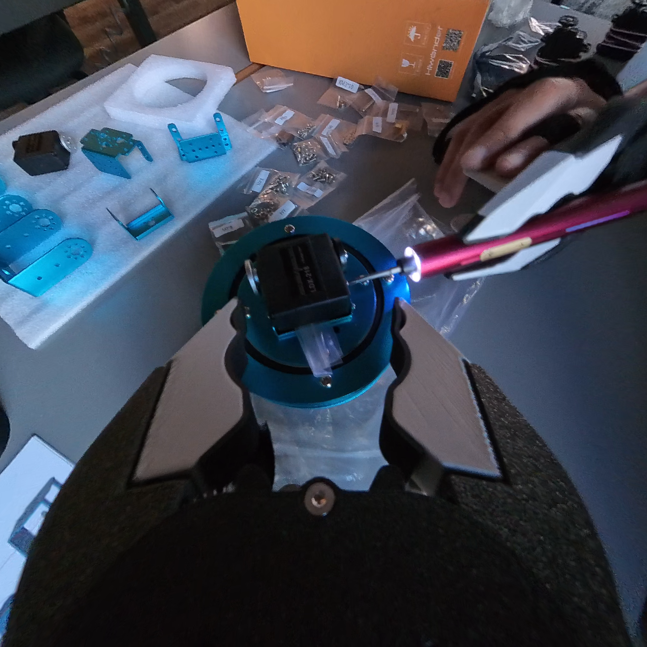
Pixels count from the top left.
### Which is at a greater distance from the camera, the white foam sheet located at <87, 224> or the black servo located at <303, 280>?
Between the white foam sheet located at <87, 224> and the black servo located at <303, 280>, the greater distance from the camera belongs to the white foam sheet.

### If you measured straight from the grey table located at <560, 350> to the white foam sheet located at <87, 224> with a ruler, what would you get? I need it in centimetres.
distance from the grey table located at <560, 350> to the white foam sheet located at <87, 224> is roughly 44.7 centimetres

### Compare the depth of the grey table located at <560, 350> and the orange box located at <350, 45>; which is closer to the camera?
Of the grey table located at <560, 350> and the orange box located at <350, 45>, the lower depth value goes to the grey table.

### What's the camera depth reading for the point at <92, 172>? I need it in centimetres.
From the lens, the point at <92, 172> is about 29.9 centimetres away.

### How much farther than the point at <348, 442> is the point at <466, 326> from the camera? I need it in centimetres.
Compared with the point at <348, 442>, the point at <466, 326> is farther from the lens by 3.2 centimetres.

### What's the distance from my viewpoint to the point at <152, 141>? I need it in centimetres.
Seen from the camera, the point at <152, 141> lies at a depth of 31.6 centimetres.

